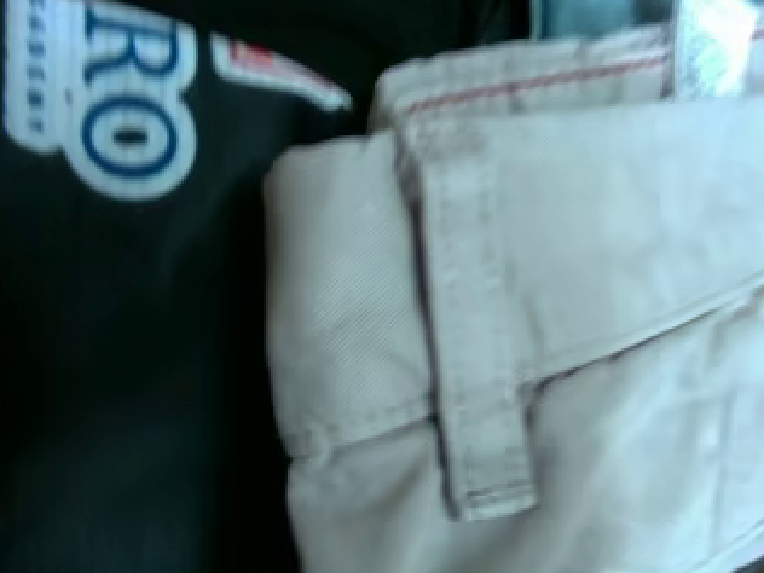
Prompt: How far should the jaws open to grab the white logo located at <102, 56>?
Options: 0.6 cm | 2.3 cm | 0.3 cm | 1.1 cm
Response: 2.3 cm

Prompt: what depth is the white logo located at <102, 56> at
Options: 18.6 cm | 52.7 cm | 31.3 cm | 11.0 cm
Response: 11.0 cm

